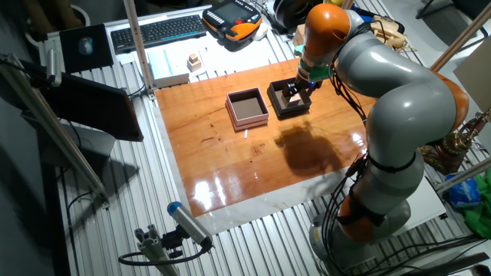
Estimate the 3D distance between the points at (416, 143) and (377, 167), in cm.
13.4
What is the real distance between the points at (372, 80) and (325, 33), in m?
0.216
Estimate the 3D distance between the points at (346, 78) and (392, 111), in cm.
20.1
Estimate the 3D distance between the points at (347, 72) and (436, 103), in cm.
22.8
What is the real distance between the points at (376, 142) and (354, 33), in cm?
40.4
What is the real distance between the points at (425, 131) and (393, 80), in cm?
16.2
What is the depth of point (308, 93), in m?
1.344
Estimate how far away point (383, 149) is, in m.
0.750
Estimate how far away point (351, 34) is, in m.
1.001
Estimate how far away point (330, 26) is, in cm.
94.7
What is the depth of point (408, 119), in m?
0.693
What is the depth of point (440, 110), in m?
0.700
